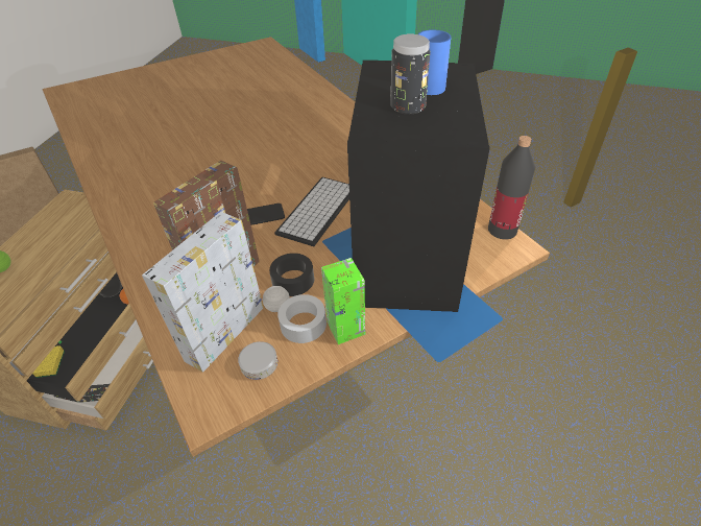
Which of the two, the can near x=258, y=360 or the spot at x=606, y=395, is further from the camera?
spot at x=606, y=395
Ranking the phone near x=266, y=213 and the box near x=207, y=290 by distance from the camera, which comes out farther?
phone
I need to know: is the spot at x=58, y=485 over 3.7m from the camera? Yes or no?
no
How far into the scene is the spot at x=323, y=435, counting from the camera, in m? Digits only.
1.87
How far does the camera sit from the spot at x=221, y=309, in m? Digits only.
1.12
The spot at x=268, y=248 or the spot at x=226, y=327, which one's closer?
spot at x=226, y=327
